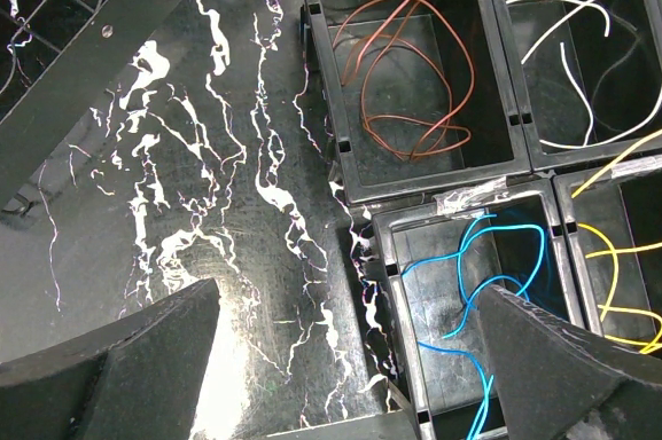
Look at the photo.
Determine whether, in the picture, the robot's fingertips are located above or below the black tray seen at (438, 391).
above
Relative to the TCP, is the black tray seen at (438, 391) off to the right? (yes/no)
yes
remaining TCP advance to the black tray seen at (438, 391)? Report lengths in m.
0.050
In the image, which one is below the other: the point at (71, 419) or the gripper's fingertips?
the point at (71, 419)
